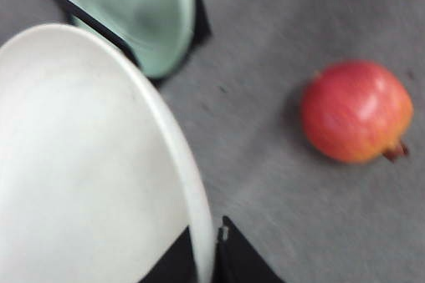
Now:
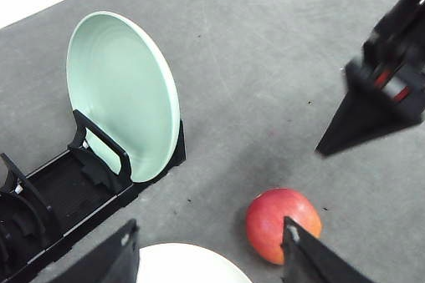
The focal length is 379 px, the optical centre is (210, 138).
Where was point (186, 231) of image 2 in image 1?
[223, 130]
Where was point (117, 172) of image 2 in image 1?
hidden
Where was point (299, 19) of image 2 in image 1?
out of view
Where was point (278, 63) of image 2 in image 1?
out of view
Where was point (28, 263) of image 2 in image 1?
hidden
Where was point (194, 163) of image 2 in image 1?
[223, 37]
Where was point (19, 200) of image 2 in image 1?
hidden
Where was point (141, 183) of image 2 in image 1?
[159, 76]
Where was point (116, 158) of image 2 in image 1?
[120, 48]
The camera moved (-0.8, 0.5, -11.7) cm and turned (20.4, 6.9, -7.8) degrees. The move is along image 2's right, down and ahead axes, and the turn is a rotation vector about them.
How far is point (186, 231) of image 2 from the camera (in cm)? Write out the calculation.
Match in image 1: (223, 130)
Lens distortion: small
Corrected for the turn = (223, 130) rotated by (-20.4, -6.9, 7.8) degrees = (168, 269)
Shift in y = 269 - 231 = 38 px
Pixels from centre = 269 - 138 = 131 px
Depth = (focal length × move down - pixels from centre × move ahead) / shift = (379 × 0.5 - 131 × (-11.7)) / 38 = (189.5 - (-1532.7)) / 38 = 1722.2 / 38 = 45.3 cm
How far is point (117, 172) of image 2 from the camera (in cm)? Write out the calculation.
Match in image 1: hidden, so can't triangulate
Depth ≈ 47.7 cm
